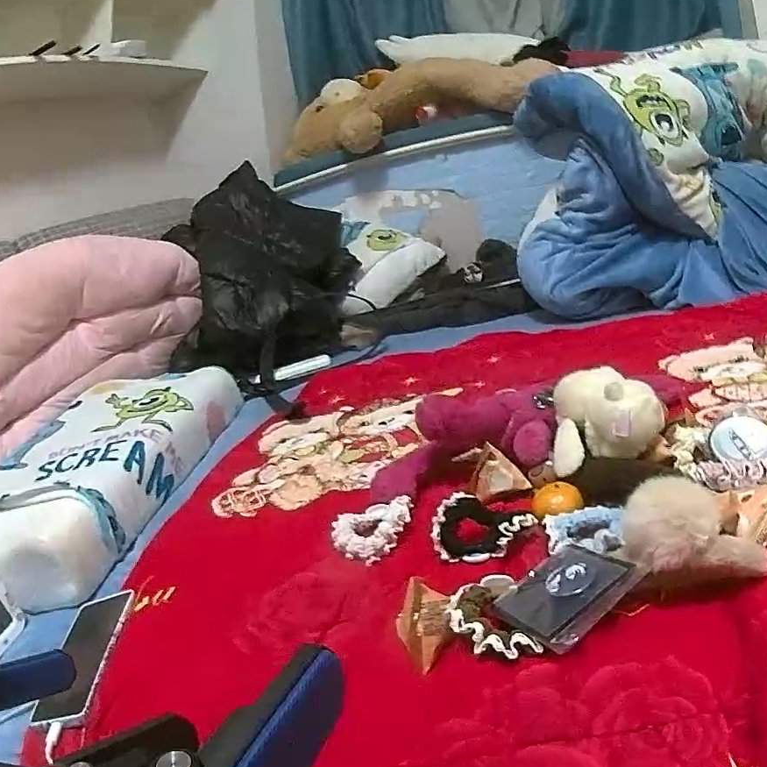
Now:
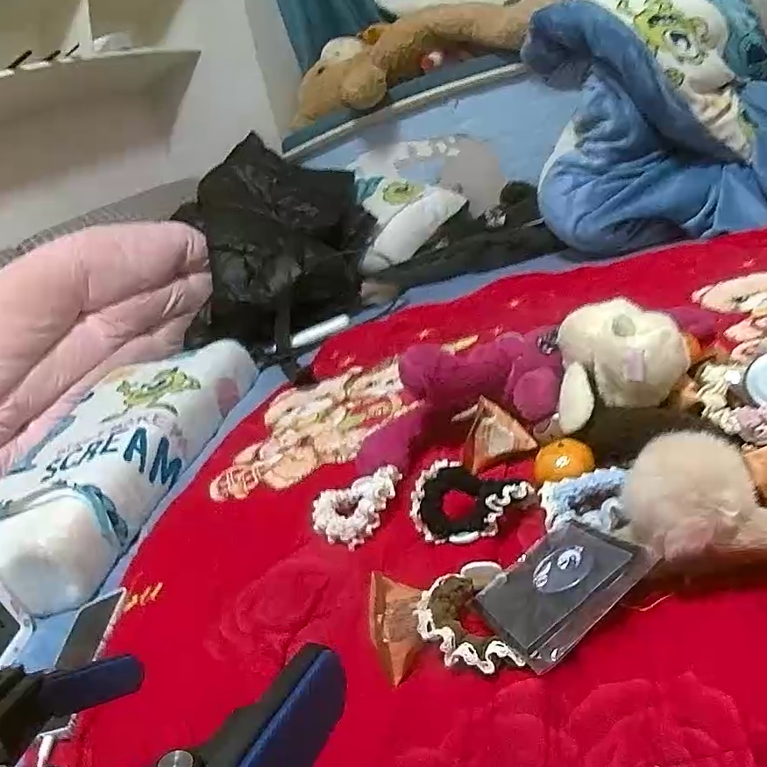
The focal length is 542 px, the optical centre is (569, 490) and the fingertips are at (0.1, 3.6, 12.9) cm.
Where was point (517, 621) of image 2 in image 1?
[537, 617]
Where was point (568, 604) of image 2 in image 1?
[576, 605]
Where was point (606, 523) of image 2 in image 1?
[599, 548]
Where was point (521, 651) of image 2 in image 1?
[542, 639]
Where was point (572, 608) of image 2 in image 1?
[580, 608]
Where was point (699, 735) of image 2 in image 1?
[682, 702]
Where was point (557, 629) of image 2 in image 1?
[568, 625]
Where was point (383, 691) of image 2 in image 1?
[412, 678]
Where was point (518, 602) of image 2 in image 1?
[537, 603]
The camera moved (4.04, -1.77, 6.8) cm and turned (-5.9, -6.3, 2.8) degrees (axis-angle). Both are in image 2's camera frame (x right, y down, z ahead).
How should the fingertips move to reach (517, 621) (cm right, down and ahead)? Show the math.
Match in image 1: (537, 617)
Lens distortion: small
Corrected for the turn = (537, 617) rotated by (5.9, 6.3, -2.8) degrees = (602, 559)
Parallax in x = 602 − 517 = 85 px
Pixels from centre = 602 − 569 = 33 px
Depth = (focal length × move right − pixels from centre × move ahead) / parallax = (542 × 4.04 − 33 × 6.8) / 85 = (2189.68 − 224.4) / 85 = 1965.28 / 85 = 23.1 cm
Right of the camera = (x − centre x) × depth / focal length = (517 − 569) × 23.1 / 542 = -2.2 cm
Down from the camera = (y − centre y) × depth / focal length = (621 − 490) × 23.1 / 542 = 5.6 cm
Offset = (right, down, depth) − fingertips = (-2.2, 5.6, 23.1) − (0.1, 3.6, 12.9) = (-2.3, 2.0, 10.2) cm
Would the fingertips close on that exact spot? no
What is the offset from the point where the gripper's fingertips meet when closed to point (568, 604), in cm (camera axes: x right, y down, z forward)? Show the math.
Match in image 1: (576, 605)
Lens distortion: small
Corrected for the turn = (576, 605) rotated by (5.9, 6.3, -2.8) degrees = (640, 546)
Parallax in x = 640 − 568 = 72 px
Pixels from centre = 640 − 569 = 71 px
Depth = (focal length × move right − pixels from centre × move ahead) / parallax = (542 × 4.04 − 71 × 6.8) / 72 = (2189.68 − 482.8) / 72 = 1706.88 / 72 = 23.7 cm
Right of the camera = (x − centre x) × depth / focal length = (568 − 569) × 23.7 / 542 = 0.0 cm
Down from the camera = (y − centre y) × depth / focal length = (604 − 490) × 23.7 / 542 = 5.0 cm
Offset = (right, down, depth) − fingertips = (0.0, 5.0, 23.7) − (0.1, 3.6, 12.9) = (-0.1, 1.4, 10.8) cm
Would the fingertips close on that exact spot? no
